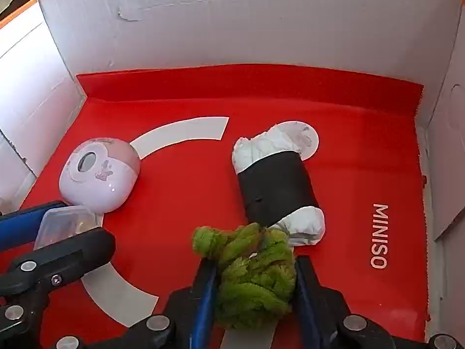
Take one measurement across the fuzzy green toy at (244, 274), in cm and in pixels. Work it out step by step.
Actual size: about 3.9 cm
Endpoints: (241, 226), (248, 328)
Size in pixels = sqrt((248 - 241)^2 + (328 - 226)^2) = 102 px
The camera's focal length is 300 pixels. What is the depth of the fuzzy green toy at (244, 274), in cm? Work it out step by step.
Distance = focal length * actual size / size in pixels = 300 * 3.9 / 102 = 11.5 cm
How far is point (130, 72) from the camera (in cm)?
19.8
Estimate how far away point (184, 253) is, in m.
0.142
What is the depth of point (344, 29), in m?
0.144
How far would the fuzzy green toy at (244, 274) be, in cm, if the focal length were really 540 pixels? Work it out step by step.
Distance = focal length * actual size / size in pixels = 540 * 3.9 / 102 = 20.6 cm
